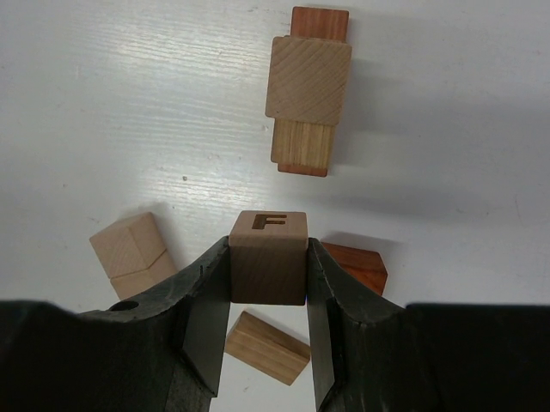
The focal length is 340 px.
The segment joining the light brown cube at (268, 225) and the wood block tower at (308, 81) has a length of 5.8 cm.
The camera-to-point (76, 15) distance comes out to 19.9 cm.
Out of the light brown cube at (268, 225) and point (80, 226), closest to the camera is the light brown cube at (268, 225).
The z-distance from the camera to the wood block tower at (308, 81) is 13.0 cm.
